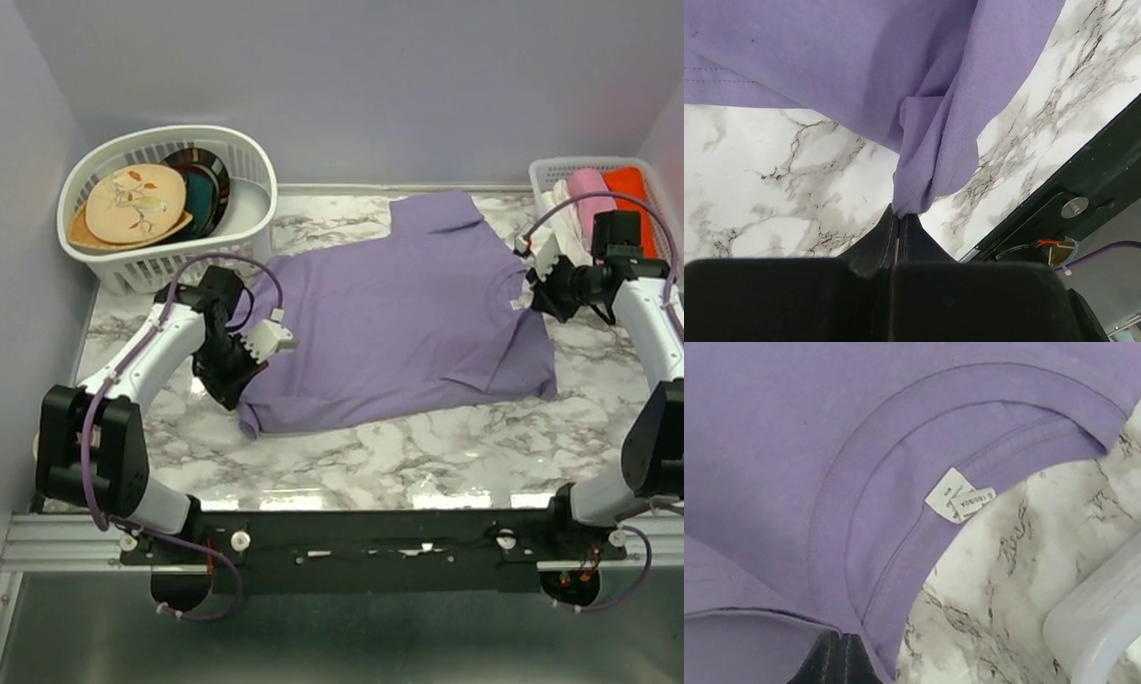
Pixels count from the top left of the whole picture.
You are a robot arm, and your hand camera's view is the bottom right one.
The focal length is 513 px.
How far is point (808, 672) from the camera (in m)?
0.11
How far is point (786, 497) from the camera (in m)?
0.27
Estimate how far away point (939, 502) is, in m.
0.28
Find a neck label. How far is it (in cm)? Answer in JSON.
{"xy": [959, 497], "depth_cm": 28.0}
